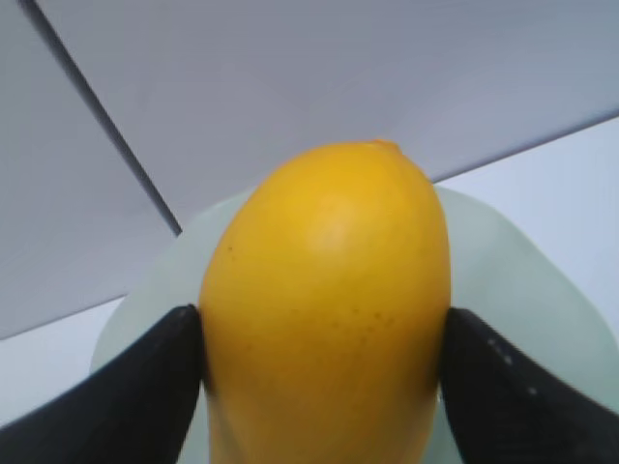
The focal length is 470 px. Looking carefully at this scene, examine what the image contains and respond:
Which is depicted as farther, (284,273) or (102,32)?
(102,32)

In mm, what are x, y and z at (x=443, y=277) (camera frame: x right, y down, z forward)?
(31, 14, 110)

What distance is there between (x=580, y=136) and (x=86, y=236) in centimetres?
30.1

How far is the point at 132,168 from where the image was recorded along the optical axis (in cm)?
21.3

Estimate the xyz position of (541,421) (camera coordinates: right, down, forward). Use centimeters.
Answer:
(3.5, 3.1, 7.2)

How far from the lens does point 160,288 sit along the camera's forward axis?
0.725 ft

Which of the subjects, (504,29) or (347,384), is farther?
(504,29)

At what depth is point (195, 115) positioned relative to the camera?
20.6cm

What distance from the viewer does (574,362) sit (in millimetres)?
190

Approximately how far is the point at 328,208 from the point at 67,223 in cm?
16.8

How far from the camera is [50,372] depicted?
26.1cm

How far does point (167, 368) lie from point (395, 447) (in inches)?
2.01

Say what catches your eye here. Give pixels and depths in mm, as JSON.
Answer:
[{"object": "mango", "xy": [329, 309], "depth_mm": 94}]

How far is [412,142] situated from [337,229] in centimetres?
19.3

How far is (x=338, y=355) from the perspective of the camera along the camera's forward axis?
0.309 ft

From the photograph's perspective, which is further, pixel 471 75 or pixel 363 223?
pixel 471 75

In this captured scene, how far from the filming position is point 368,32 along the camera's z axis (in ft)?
0.678

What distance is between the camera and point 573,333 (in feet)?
0.631
